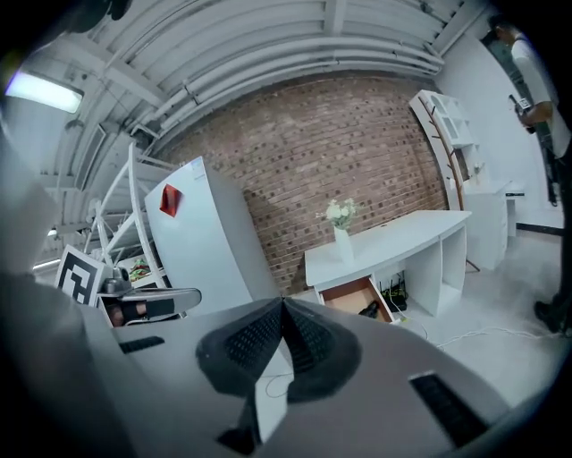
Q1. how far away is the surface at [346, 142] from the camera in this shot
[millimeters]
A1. Somewhere near 1042mm.

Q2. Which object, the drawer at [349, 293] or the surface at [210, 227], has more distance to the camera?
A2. The drawer at [349, 293], by depth.

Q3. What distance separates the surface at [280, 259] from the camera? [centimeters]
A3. It's about 120.3cm away.

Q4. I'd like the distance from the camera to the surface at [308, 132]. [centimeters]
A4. It's about 105.9cm away.

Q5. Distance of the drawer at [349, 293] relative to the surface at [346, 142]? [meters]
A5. Straight line: 1.222m.

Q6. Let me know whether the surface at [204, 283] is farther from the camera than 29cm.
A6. Yes.

